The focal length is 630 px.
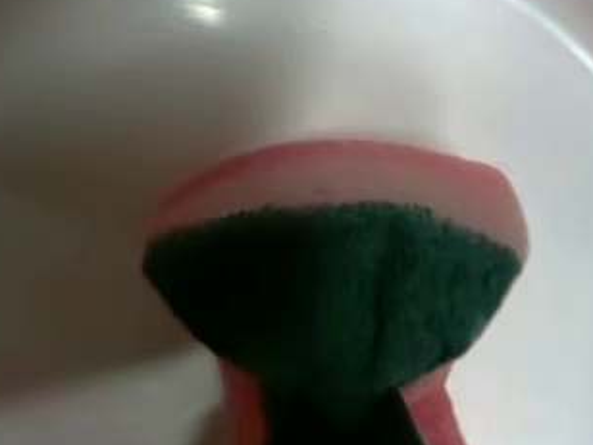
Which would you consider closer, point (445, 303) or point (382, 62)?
point (445, 303)

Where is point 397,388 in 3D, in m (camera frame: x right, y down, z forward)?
(0.014, 0.023, 0.086)

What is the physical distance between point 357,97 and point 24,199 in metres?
0.06

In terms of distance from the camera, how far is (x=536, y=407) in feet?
0.45

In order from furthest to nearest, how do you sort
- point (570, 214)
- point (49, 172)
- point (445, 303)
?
point (570, 214)
point (49, 172)
point (445, 303)

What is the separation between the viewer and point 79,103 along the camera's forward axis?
10.4 cm

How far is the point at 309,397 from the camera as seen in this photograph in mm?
83

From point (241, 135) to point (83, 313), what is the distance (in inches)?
1.64

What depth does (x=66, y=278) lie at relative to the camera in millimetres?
112

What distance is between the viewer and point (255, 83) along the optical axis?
108 mm

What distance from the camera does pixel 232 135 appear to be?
4.32 inches

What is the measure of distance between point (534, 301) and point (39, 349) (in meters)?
0.10

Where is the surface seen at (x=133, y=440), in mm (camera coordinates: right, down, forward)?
(-30, 41, 122)

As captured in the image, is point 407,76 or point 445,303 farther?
point 407,76

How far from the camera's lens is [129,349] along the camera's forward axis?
0.384 feet

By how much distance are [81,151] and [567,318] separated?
0.342 feet

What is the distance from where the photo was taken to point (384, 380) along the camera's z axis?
8.3cm

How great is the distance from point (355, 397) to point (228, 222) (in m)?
0.03

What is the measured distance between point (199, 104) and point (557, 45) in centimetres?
7.0

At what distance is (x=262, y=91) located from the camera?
109mm

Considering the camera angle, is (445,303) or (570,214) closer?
(445,303)

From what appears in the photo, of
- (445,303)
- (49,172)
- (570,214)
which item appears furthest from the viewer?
(570,214)

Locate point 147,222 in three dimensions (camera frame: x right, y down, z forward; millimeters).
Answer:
(-26, 0, 111)
